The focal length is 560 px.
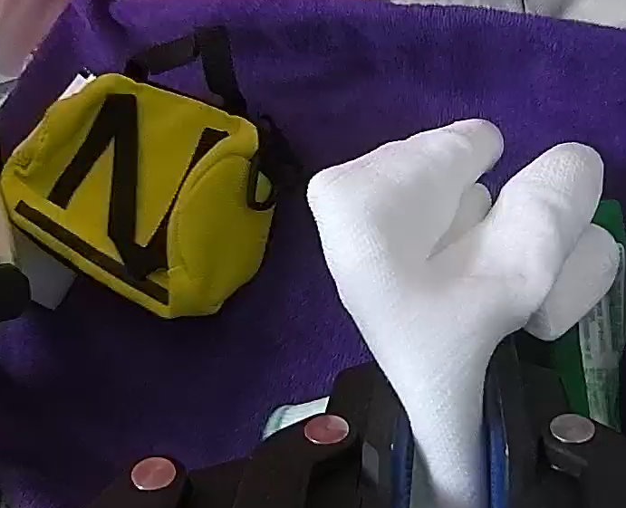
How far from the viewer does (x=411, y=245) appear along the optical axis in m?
0.10

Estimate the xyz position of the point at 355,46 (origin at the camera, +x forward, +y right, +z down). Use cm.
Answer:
(20.0, 1.4, -7.8)

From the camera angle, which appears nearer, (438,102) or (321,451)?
(321,451)

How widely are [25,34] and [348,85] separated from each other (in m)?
0.26

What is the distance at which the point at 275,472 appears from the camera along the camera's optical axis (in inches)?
3.01

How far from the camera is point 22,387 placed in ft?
0.72

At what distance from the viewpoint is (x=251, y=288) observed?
19.4 centimetres

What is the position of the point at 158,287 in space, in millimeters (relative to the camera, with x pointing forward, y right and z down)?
(181, -51, 12)

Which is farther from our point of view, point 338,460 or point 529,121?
point 529,121

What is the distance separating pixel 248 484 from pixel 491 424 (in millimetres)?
41

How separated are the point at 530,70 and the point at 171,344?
0.16 m

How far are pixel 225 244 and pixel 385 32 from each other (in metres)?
0.09

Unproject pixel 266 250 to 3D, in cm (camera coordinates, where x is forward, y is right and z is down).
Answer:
(19.8, -1.6, -0.1)

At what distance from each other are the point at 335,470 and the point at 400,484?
1.0 cm

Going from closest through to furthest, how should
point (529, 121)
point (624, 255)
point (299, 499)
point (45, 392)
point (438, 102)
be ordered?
point (299, 499), point (624, 255), point (529, 121), point (438, 102), point (45, 392)

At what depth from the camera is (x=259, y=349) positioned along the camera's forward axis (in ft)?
0.60

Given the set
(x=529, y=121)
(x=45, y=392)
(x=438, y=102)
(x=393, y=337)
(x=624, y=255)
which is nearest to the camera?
(x=393, y=337)

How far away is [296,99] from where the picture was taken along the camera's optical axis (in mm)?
222

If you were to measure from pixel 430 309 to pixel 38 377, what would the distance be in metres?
0.19

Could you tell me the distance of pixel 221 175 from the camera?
0.581ft

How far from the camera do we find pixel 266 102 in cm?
22.8

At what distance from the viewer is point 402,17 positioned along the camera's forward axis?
18.2 centimetres

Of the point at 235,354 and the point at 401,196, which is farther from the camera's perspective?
the point at 235,354
